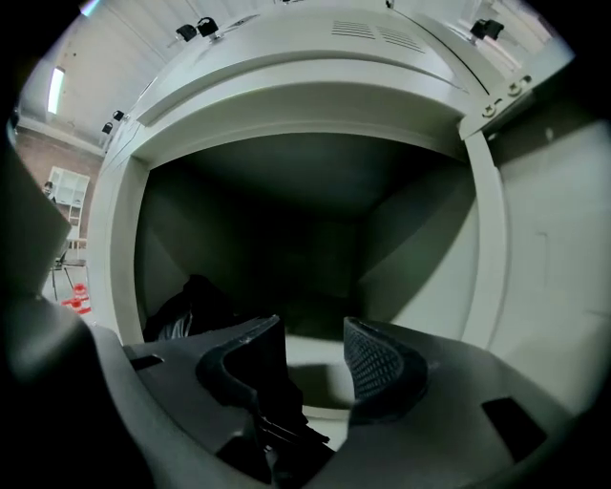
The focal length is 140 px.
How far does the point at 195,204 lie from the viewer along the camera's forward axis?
18.8cm

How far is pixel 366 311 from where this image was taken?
0.817 feet

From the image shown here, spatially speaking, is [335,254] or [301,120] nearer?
[301,120]

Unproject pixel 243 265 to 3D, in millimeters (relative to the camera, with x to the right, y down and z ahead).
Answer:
(-151, 50, 319)

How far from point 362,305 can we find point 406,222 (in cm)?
20.0

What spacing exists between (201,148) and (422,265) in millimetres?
199

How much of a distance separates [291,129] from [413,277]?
158 mm

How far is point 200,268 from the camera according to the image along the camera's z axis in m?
0.20

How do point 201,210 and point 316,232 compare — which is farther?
point 316,232

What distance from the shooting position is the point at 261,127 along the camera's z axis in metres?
0.06

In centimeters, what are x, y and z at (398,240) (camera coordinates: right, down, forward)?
(11.6, -0.5, 16.7)

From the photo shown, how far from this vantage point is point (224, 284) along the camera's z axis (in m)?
0.26

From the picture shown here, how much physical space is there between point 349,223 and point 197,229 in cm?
36.7

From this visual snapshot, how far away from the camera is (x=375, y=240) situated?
262 millimetres

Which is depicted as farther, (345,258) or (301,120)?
(345,258)

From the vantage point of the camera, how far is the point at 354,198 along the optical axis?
0.24 m

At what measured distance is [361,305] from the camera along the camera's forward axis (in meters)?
0.28
